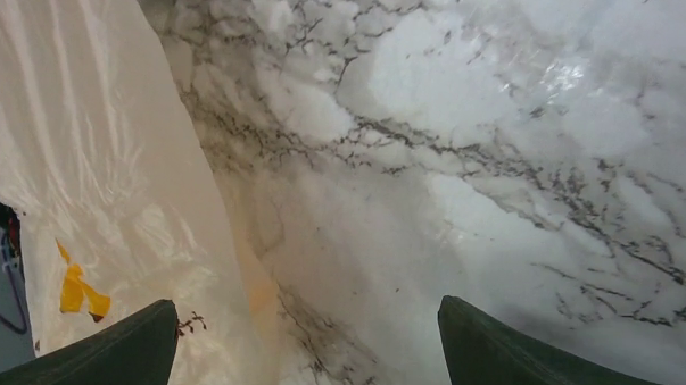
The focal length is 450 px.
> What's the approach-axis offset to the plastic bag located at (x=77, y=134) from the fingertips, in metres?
0.060 m
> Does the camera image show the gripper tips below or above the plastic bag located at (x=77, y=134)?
below
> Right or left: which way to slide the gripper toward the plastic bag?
left
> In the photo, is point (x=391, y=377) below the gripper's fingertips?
yes
